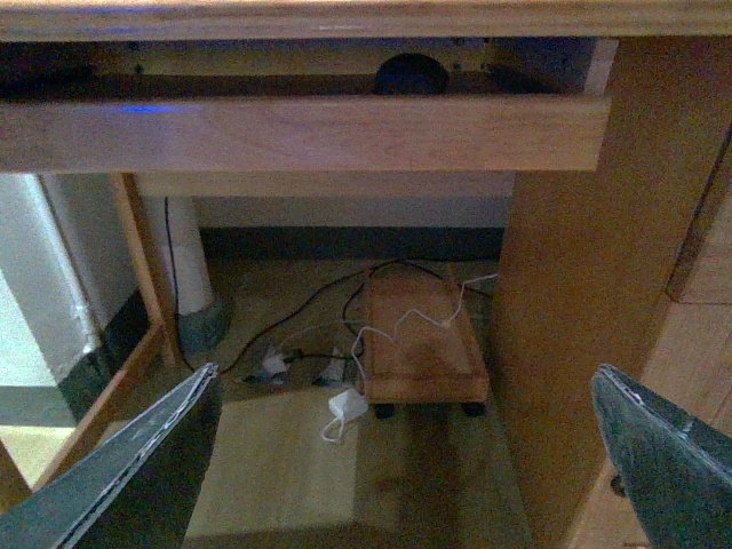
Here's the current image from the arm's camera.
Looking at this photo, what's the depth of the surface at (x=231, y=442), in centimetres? 91.4
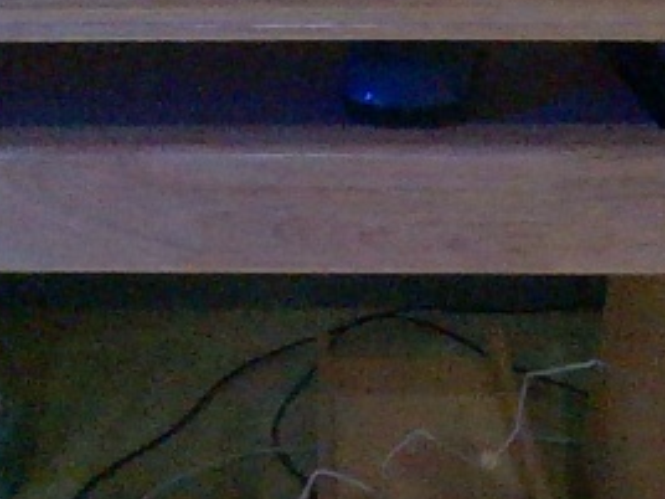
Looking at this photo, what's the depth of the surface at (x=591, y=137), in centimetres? 34.1
